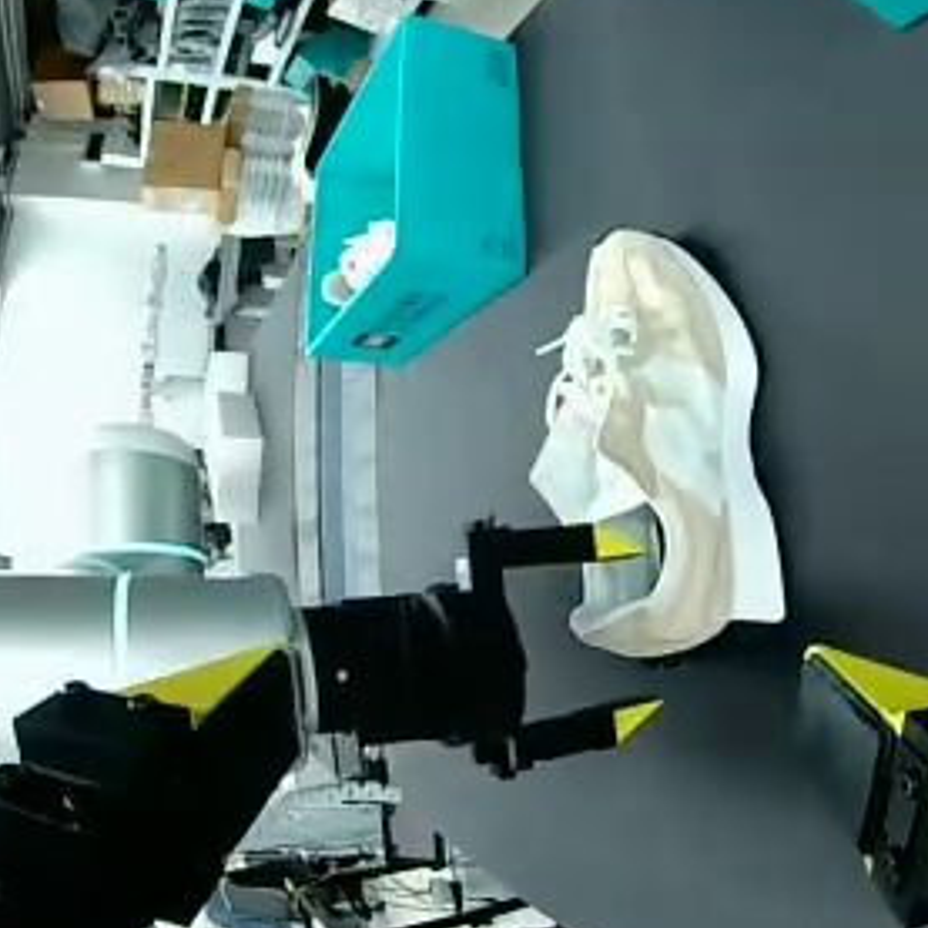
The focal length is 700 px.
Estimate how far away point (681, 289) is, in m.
0.433
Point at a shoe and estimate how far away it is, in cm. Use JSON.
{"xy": [648, 464], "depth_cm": 38.8}
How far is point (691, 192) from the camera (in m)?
0.490
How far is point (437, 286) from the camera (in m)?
0.705
